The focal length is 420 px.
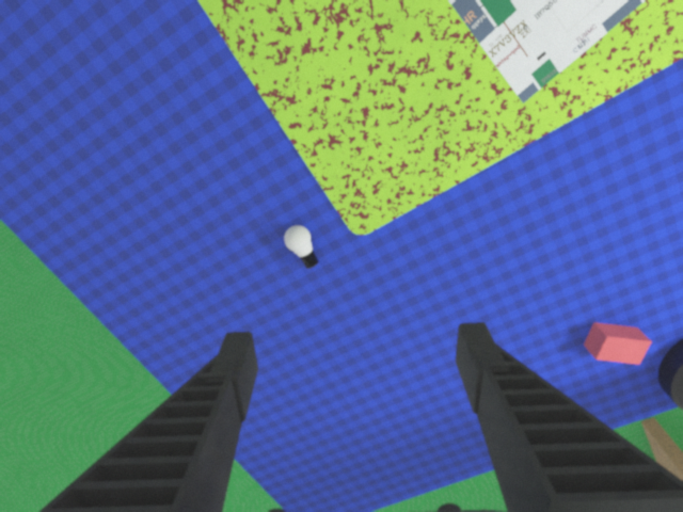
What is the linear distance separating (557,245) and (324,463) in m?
0.32

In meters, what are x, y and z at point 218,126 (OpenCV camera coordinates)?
(-0.087, -0.092, 0.299)

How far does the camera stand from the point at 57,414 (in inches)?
56.82

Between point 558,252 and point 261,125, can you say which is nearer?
point 261,125

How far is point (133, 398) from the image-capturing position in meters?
1.40

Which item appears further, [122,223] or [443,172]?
[122,223]

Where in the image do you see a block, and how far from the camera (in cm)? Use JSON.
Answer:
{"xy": [617, 344], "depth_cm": 34.5}

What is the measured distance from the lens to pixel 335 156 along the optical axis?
305 millimetres

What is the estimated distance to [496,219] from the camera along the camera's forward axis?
1.062ft

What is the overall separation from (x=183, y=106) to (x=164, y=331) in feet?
0.65

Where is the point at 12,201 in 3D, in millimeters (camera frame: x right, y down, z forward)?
(-256, -43, 328)

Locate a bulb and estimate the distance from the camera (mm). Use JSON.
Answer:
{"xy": [301, 245], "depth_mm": 317}

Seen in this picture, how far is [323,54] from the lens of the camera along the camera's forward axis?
0.28m

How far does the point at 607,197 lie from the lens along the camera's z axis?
314 mm

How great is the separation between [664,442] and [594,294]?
1.34 metres

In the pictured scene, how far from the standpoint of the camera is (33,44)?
0.917 feet

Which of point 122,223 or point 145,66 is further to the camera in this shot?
point 122,223

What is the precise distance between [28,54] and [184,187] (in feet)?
0.42

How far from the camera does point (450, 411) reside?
41.0 cm
